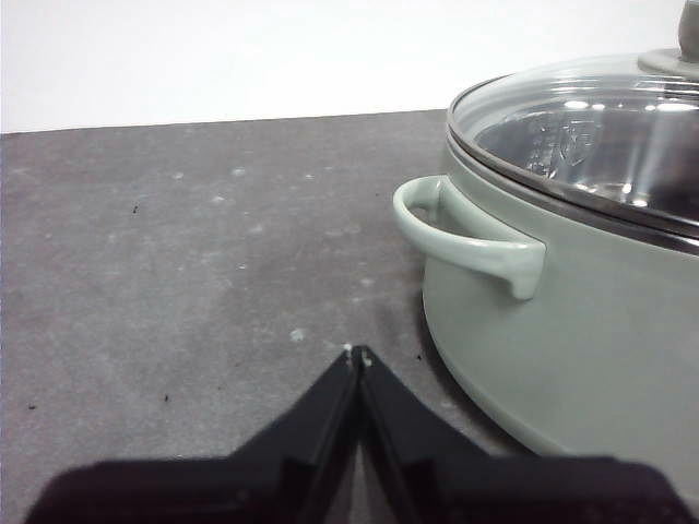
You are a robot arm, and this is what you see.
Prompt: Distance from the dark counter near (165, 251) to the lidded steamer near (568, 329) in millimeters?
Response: Somewhere around 340 millimeters.

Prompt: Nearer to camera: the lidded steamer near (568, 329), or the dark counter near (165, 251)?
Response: Looks like the lidded steamer.

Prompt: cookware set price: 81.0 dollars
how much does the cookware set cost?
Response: 81.0 dollars

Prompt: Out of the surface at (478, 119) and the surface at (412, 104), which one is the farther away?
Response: Looks like the surface at (412, 104).

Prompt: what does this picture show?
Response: a pale green pot with a clear lid sits on a dark grey surface, with a dark gripper at the bottom of the view.

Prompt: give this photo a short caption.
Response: pale green lidded pot on a grey surface

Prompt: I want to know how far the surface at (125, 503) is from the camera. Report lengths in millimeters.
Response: 52 millimeters, roughly.

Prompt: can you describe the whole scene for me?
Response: a pale green pot with a looped side handle and a see-through lid stands on the right, partly out of frame. the rest of the dark grey, speckled surface is mostly bare, with a plain white background behind it. the dark, blurry fingers of a gripper poke in from the bottom.

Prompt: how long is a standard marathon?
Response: about 42.2 kilometres

